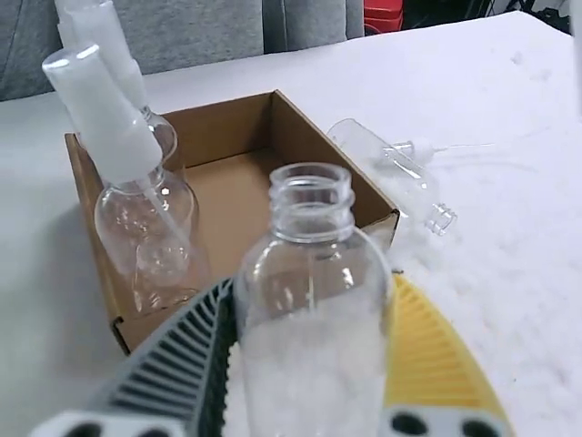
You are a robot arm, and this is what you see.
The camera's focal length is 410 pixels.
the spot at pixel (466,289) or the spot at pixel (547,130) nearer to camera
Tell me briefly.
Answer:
The spot at pixel (466,289) is closer to the camera.
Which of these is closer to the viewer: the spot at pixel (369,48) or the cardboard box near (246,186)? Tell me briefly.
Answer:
The cardboard box near (246,186) is closer.
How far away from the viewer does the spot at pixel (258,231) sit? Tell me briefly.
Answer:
Around 13.0 inches.
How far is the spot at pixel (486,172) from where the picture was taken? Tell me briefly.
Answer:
Close to 15.4 inches.
